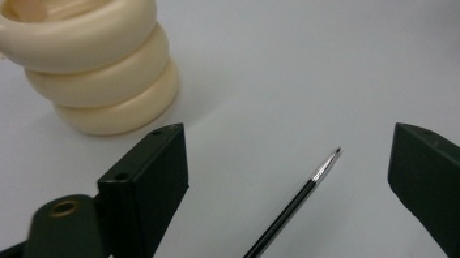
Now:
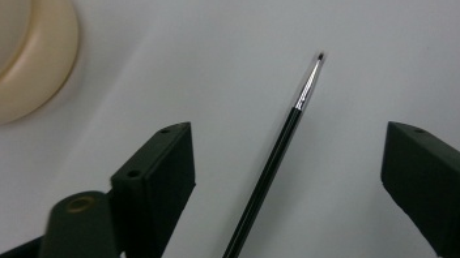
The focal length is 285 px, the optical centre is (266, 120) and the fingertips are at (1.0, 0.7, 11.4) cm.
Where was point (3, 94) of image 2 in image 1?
[111, 115]
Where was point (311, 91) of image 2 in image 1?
[327, 171]
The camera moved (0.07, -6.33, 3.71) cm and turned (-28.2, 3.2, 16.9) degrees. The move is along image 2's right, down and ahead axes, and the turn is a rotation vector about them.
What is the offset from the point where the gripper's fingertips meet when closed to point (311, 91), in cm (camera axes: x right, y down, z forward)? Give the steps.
Same point in image 1: (327, 171)
Lens distortion: small
With the camera's turn undone = (327, 171) rotated by (28.2, -3.2, -16.9) degrees = (304, 10)
Parallax in y = 10 - 91 = -81 px
Pixels from centre = 10 - 120 = -110 px
Depth = (focal length · move down - pixels from centre · move ahead) / parallax = (285 · (-6.33) - (-110) · 3.71) / (-81) = (-1804.05 - (-408.1)) / (-81) = -1395.95 / (-81) = 17.2 cm
Right of the camera = (x - centre x) · depth / focal length = (311 - 266) · 17.2 / 285 = 2.7 cm
Down from the camera = (y - centre y) · depth / focal length = (91 - 120) · 17.2 / 285 = -1.8 cm
From the fingertips = (right, down, depth) - fingertips = (2.7, -1.8, 17.2) - (1.0, 0.7, 11.4) = (1.7, -2.5, 5.8) cm
Between the fingers? no
